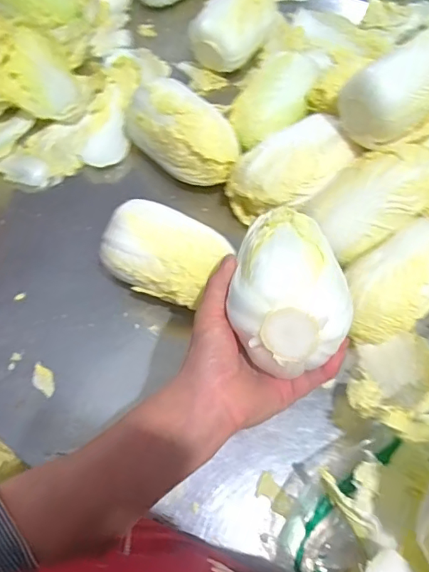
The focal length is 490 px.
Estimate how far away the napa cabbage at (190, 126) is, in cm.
66.9
